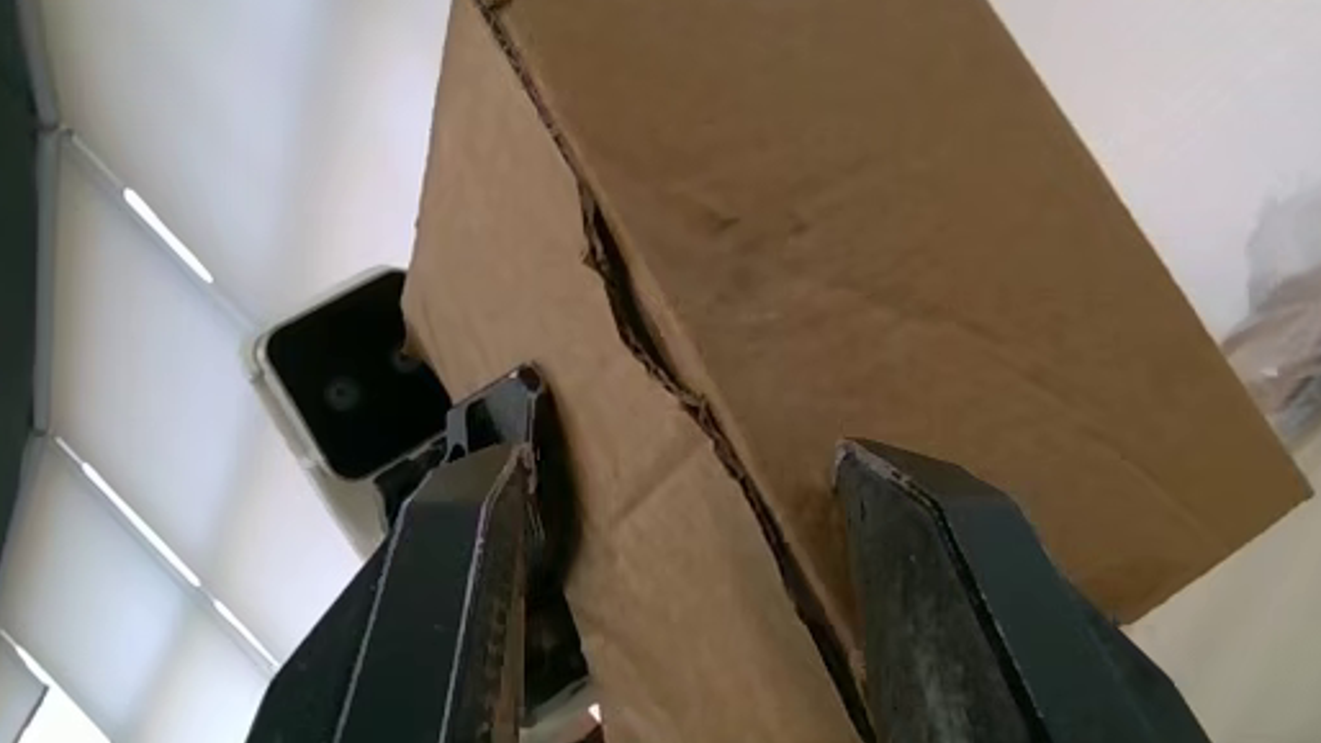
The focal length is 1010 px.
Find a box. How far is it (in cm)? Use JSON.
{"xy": [877, 237], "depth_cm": 11.8}
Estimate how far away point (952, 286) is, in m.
0.119
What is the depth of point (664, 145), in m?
0.115
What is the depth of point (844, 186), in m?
0.120
